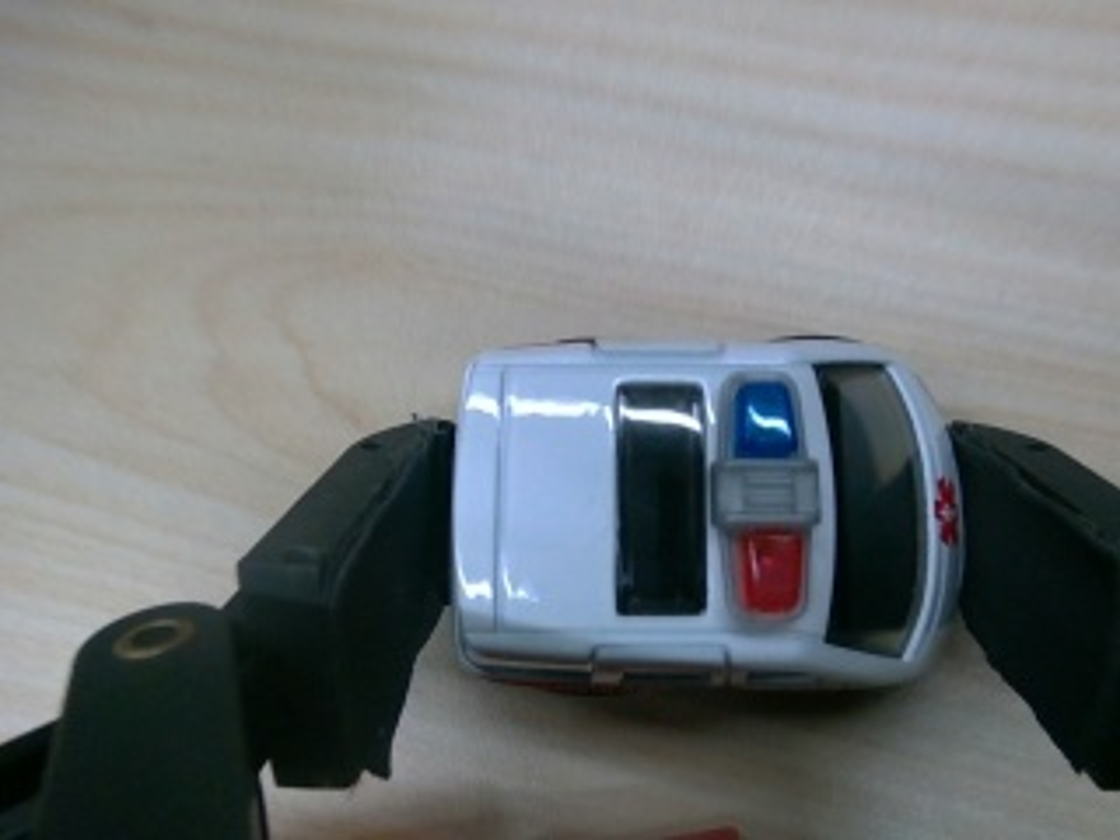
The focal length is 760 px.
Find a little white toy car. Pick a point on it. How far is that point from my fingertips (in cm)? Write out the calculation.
Where the fingertips would meet: pixel (688, 464), depth ≈ 11.2 cm
Little white toy car: pixel (719, 593), depth ≈ 6.5 cm
Forward = object depth - fingertip depth = 6.5 - 11.2 = -4.7 cm
Right of the fingertips ≈ -0.1 cm
Down from the fingertips ≈ 0.8 cm
Distance = sqrt(forward^2 + right^2 + down^2) = sqrt((-4.7)^2 + (-0.1)^2 + 0.8^2) = 4.8 cm
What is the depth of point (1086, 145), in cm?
11.5
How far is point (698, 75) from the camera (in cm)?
11.8
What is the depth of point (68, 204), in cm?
11.7
